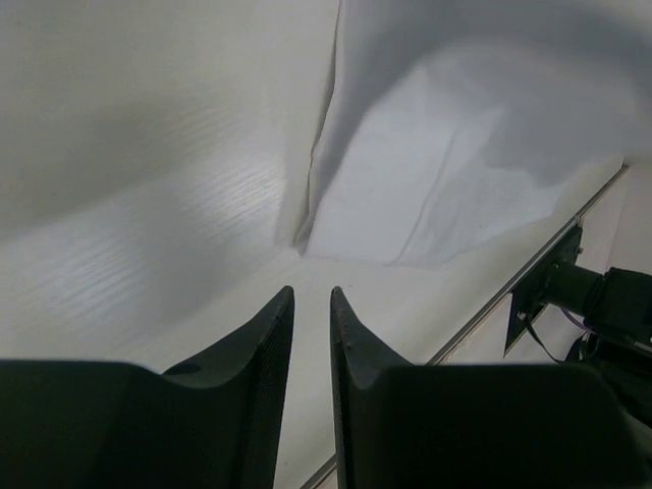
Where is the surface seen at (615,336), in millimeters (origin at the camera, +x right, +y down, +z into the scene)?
(348, 106, 475)

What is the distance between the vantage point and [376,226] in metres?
0.291

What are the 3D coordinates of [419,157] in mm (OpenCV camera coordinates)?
(69, -67, 296)

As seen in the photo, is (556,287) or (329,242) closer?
(329,242)

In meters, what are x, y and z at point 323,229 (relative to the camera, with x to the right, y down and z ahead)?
(-0.002, -0.012, 0.257)

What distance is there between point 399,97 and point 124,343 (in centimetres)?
21.8

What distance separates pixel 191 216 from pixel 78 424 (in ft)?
0.568

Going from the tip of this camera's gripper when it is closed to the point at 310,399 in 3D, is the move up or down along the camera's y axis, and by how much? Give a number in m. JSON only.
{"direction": "down", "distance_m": 0.101}

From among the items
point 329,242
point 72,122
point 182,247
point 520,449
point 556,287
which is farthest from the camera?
point 556,287

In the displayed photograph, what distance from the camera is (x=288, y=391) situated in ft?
0.947

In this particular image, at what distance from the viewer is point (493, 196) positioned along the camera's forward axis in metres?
0.393

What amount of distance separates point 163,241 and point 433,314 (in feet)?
0.929

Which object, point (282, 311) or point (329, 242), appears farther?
point (329, 242)

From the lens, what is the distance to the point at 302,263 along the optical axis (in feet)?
0.835

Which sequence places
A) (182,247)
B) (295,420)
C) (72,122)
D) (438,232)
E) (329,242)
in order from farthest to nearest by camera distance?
(438,232)
(295,420)
(329,242)
(182,247)
(72,122)

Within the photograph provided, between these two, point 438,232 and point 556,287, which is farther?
point 556,287

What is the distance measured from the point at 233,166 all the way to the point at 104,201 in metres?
0.062

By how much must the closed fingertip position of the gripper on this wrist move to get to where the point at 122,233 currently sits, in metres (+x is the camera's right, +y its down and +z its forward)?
(-0.084, -0.023, 0.028)

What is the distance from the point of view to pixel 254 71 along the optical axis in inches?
7.54

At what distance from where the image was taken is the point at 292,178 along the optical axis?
22.8 cm

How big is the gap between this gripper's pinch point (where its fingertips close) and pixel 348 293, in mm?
150

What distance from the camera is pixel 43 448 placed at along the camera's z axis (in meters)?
0.030

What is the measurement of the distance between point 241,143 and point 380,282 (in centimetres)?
16.6

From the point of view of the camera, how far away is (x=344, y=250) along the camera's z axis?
277 millimetres

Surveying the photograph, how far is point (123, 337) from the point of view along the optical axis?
0.193 meters

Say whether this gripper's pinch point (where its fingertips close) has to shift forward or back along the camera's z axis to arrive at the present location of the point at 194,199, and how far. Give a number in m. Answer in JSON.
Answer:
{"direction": "forward", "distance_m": 0.044}

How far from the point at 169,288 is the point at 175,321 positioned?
0.78 inches
